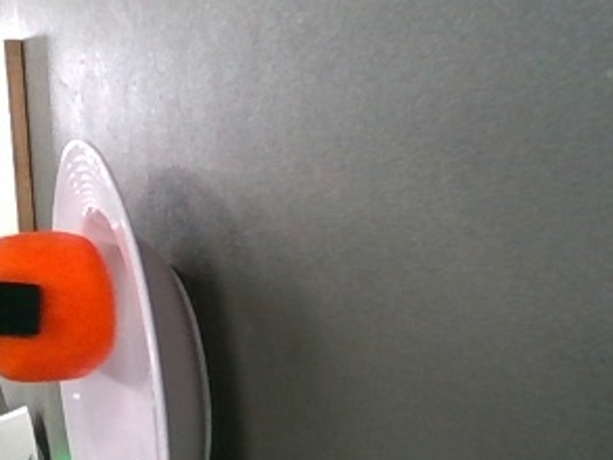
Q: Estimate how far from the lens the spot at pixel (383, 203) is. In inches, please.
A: About 7.6 inches.
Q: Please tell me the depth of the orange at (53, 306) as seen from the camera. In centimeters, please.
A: About 34.0 centimeters.
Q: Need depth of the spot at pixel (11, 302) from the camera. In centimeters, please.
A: About 32.4 centimeters.
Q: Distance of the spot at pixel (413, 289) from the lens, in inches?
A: About 7.3 inches.
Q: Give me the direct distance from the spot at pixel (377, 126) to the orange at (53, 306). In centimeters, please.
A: About 20.0 centimeters.
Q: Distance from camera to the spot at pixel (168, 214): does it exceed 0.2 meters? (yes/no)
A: Yes.
